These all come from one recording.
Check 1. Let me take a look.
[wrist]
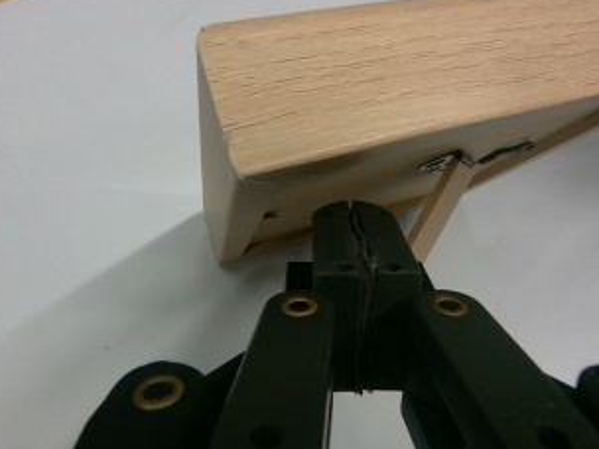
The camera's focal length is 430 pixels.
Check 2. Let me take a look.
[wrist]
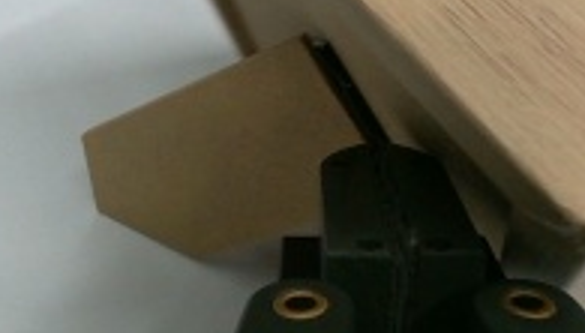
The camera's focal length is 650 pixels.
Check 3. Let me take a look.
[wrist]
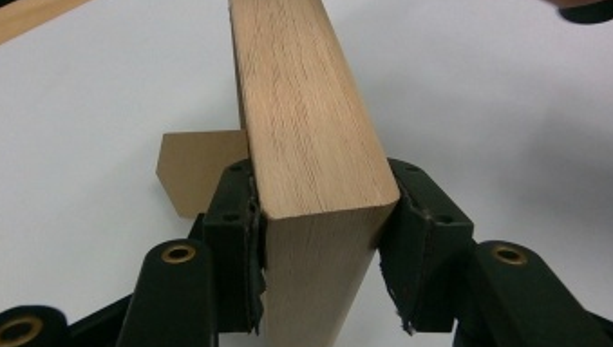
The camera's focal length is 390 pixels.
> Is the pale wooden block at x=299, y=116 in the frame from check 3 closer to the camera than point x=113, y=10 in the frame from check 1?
Yes
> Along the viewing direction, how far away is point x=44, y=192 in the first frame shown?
~19.5 cm
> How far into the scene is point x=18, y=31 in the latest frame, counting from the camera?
~34.4 cm
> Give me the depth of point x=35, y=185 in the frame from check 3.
~21.8 cm
